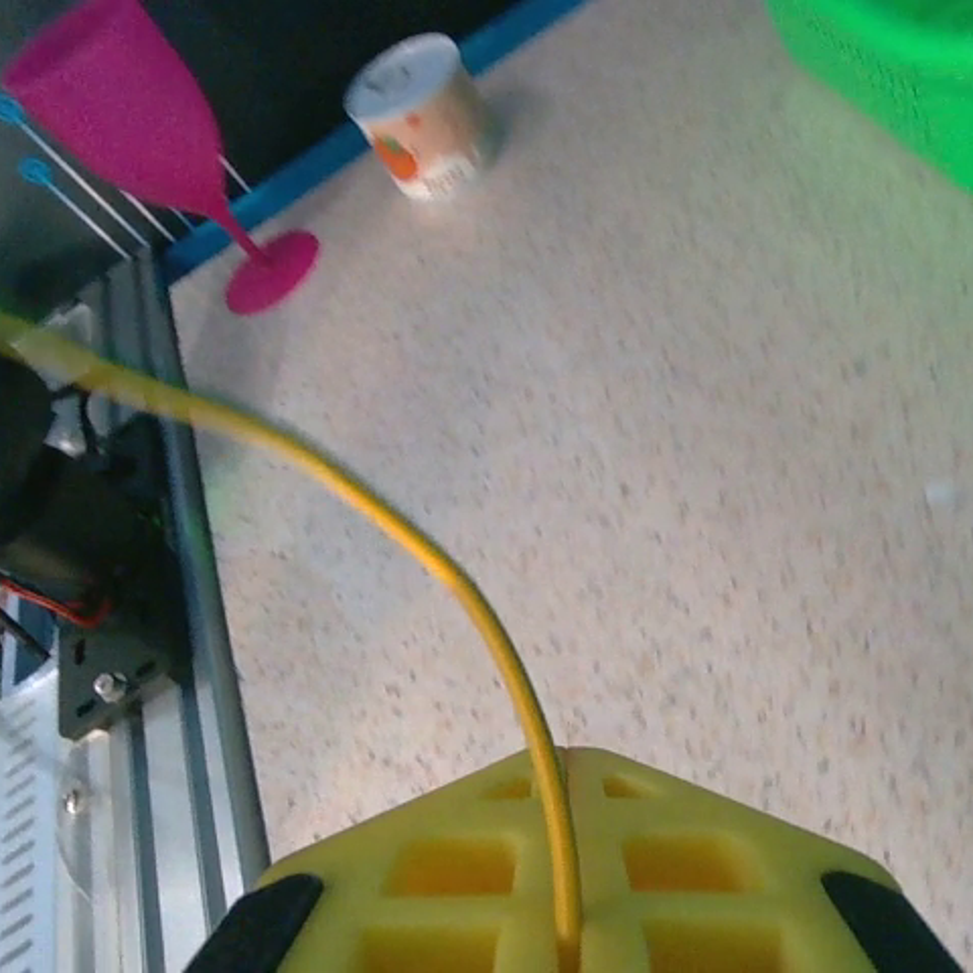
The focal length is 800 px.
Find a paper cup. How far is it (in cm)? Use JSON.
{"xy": [416, 102], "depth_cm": 44.2}
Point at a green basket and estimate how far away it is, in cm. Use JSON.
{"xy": [925, 65], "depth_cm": 25.7}
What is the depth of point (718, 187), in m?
0.402
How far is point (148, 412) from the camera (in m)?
0.498
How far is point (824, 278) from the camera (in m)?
0.345
